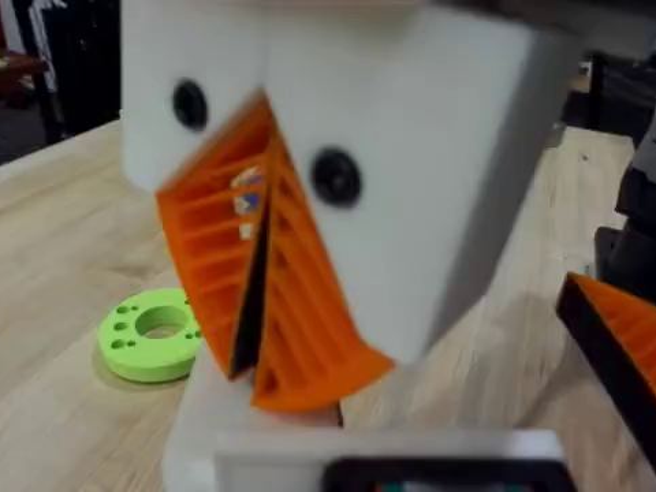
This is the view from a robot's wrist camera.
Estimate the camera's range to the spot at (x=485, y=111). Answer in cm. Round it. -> 7 cm.
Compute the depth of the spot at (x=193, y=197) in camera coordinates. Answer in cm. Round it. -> 14 cm.
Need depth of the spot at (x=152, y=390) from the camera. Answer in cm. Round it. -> 35 cm.
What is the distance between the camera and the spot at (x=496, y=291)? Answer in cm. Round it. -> 47 cm.
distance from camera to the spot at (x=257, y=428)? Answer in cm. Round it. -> 12 cm.
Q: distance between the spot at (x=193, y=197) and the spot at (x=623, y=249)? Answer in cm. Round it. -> 44 cm.
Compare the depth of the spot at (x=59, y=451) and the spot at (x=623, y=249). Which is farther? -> The spot at (x=623, y=249).
